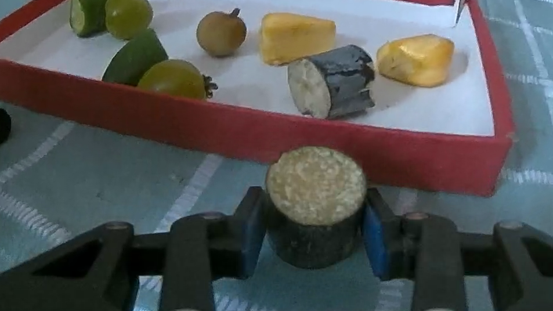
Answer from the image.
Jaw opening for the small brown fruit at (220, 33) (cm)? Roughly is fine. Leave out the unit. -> 3
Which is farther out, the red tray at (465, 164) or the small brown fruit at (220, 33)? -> small brown fruit
